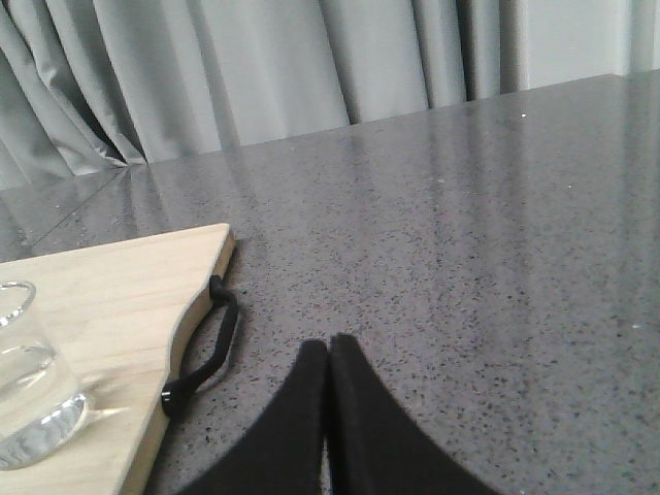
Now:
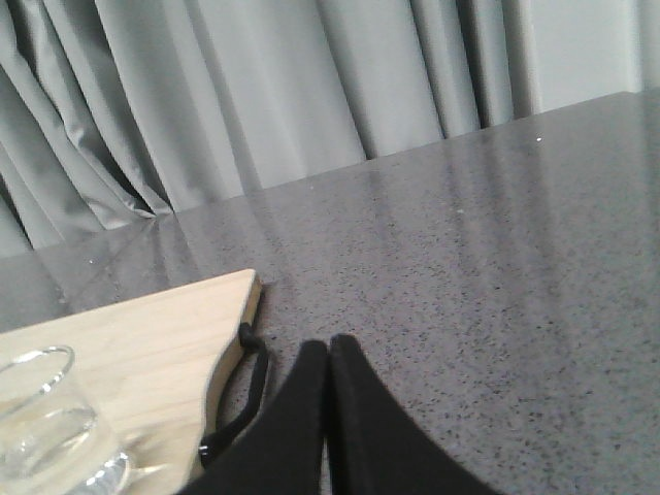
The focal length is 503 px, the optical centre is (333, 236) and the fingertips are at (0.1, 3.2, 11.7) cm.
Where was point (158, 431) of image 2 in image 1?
[119, 375]
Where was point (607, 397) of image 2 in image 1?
[571, 367]
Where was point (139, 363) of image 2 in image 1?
[103, 308]
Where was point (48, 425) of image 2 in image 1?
[4, 361]
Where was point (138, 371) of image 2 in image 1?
[101, 316]
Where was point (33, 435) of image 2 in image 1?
out of view
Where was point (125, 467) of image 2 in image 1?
[83, 408]
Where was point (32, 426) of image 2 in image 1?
out of view
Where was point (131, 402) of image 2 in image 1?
[92, 346]
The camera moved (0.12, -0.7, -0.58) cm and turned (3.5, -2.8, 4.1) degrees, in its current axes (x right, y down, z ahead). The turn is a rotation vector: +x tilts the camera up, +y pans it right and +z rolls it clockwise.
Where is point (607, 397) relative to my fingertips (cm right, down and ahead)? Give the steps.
In image 1: (571, 367)
Lens distortion: small
Corrected for the turn = (571, 367) rotated by (-3.5, 2.8, -4.1) degrees = (617, 385)
Parallax in y = 385 - 397 = -12 px
Pixels from centre = 385 - 236 = 149 px
Depth = (focal length * move down - pixels from centre * move ahead) / parallax = (503 * (-0.7) - 149 * (-0.58)) / (-12) = (-352.1 - (-86.42)) / (-12) = -265.68 / (-12) = 22.1 cm
Right of the camera: about 11.8 cm
Down from the camera: about 7.0 cm
Offset = (right, down, depth) - fingertips = (11.8, 7.0, 22.1) - (0.1, 3.2, 11.7) = (11.7, 3.8, 10.4) cm
Would closing now pinch that exact spot? no
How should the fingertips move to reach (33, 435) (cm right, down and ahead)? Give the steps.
In image 1: out of view, so can't triangulate
Depth: about 20.3 cm
Right of the camera = (x - centre x) * depth / focal length = (33 - 333) * 20.3 / 503 = -12.1 cm
Down from the camera = (y - centre y) * depth / focal length = (435 - 236) * 20.3 / 503 = 8.0 cm
Offset = (right, down, depth) - fingertips = (-12.1, 8.0, 20.3) - (0.1, 3.2, 11.7) = (-12.2, 4.8, 8.6) cm
Would closing now pinch that exact spot? no
